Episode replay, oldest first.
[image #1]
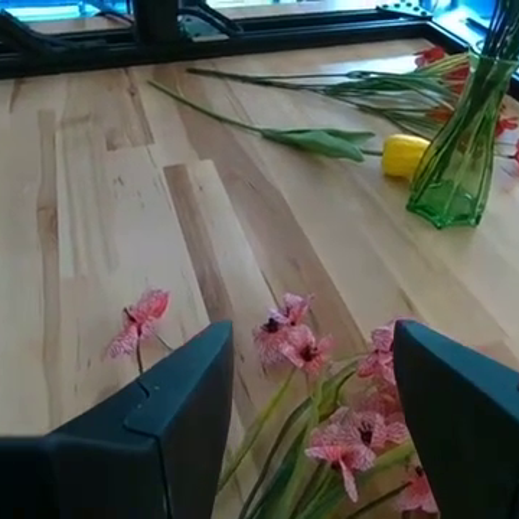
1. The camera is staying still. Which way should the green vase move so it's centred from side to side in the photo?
left
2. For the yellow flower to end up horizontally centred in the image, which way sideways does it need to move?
left
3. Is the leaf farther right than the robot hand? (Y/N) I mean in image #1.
Y
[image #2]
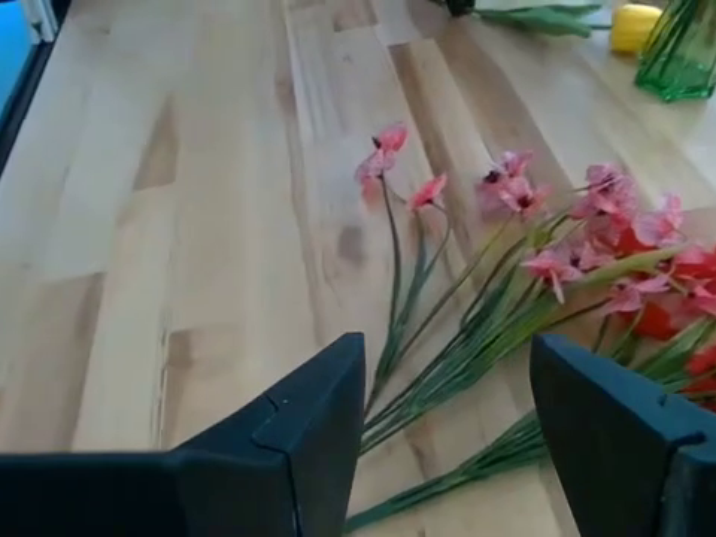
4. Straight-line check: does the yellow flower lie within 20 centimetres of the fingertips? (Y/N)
N
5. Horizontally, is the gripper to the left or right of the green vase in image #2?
left
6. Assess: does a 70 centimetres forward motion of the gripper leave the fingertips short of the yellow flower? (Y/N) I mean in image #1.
N
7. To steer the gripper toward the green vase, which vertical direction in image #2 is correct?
up
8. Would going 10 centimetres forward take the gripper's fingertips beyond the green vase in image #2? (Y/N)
N
